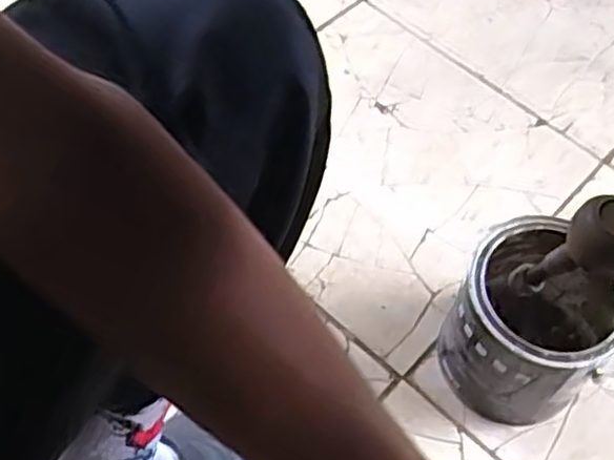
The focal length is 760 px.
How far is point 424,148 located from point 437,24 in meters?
0.232

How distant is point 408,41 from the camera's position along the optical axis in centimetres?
106.3

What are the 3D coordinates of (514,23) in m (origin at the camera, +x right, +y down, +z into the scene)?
(0.294, -0.292, 1.064)

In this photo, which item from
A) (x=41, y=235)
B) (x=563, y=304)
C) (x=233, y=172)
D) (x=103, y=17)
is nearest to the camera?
(x=41, y=235)

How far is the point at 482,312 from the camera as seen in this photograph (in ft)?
2.121

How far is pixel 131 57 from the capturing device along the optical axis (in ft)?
1.044

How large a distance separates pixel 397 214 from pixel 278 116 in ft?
1.796

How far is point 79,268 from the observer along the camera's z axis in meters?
0.281

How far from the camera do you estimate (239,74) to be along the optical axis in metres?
0.327

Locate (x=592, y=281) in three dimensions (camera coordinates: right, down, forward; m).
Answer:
(0.277, 0.050, 0.725)

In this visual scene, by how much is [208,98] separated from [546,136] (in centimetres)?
72.7

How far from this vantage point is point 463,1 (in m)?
1.089

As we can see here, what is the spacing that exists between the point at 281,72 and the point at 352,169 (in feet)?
1.925

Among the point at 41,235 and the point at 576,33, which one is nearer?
the point at 41,235

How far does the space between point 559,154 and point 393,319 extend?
31.8cm

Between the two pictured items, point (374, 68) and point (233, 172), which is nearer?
point (233, 172)

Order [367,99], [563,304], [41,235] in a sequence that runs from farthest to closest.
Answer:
[367,99] → [563,304] → [41,235]

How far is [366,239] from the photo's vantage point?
0.869 m

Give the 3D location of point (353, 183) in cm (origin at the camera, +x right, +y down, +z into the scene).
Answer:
(5.6, -5.6, 90.8)

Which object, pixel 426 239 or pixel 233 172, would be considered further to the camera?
pixel 426 239

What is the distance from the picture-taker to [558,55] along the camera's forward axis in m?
1.033

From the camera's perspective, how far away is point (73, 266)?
0.918 feet
